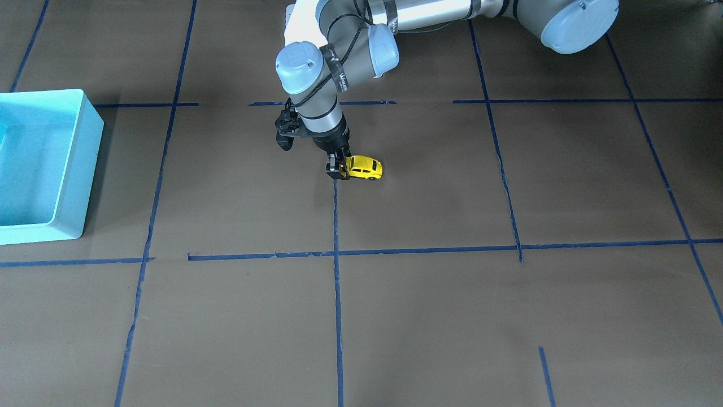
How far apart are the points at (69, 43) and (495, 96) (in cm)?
113.5
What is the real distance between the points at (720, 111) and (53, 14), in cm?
182.6
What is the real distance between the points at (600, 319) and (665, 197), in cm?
36.4
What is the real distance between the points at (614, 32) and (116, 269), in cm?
143.6
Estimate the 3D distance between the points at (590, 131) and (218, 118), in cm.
94.2
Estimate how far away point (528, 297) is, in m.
0.812
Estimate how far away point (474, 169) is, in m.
0.931
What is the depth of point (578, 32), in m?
0.684
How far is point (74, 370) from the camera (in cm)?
72.5
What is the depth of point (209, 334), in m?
0.755
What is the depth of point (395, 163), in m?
0.930
